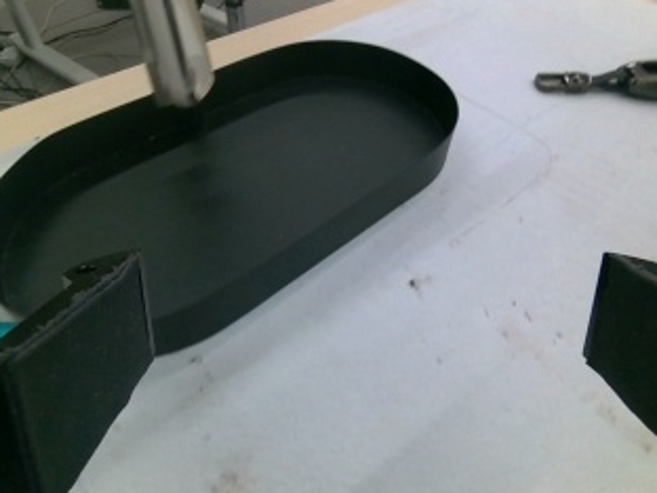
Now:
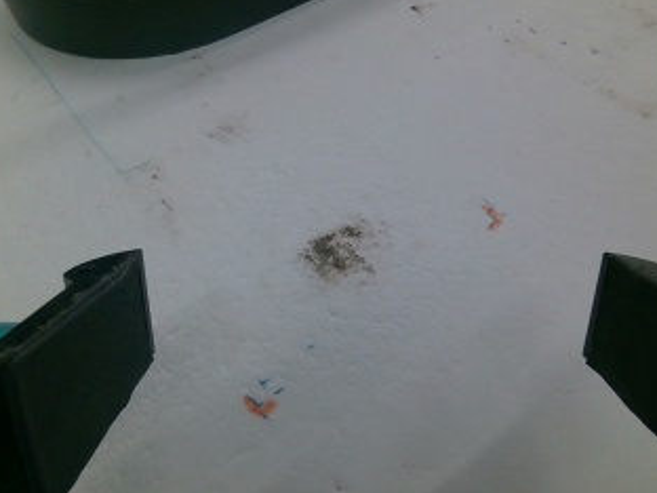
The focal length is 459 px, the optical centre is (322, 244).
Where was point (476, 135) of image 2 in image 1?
[485, 483]
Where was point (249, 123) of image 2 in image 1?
[253, 466]
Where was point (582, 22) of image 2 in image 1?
[573, 304]
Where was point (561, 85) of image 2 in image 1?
[561, 401]
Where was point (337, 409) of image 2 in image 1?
out of view
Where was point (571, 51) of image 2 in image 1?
[567, 349]
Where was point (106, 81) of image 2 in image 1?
hidden
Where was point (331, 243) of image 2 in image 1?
out of view
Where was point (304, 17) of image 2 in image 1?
[303, 297]
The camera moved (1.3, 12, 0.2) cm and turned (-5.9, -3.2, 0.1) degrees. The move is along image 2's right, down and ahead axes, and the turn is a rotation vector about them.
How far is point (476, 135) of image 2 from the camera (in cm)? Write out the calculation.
Match in image 1: (485, 483)
Lens distortion: small
Without the rotation = (485, 483) rotated by (5.9, 3.2, -0.1) degrees = (506, 430)
Parallax in y = 430 − 135 = 295 px
Pixels from centre = 430 − 244 = 186 px
Depth = (focal length × move down − pixels from centre × move ahead) ÷ parallax = (459 × 12 − 186 × 0.2) ÷ 295 = (5508 − 37.2) ÷ 295 = 5470.8 ÷ 295 = 18.5 cm
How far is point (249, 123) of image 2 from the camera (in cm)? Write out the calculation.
Match in image 1: (253, 466)
Lens distortion: small
Without the rotation = (253, 466) rotated by (5.9, 3.2, -0.1) degrees = (282, 409)
Parallax in y = 409 − 123 = 286 px
Pixels from centre = 409 − 244 = 165 px
Depth = (focal length × move down − pixels from centre × move ahead) ÷ parallax = (459 × 12 − 165 × 0.2) ÷ 286 = (5508 − 33) ÷ 286 = 5475 ÷ 286 = 19.1 cm
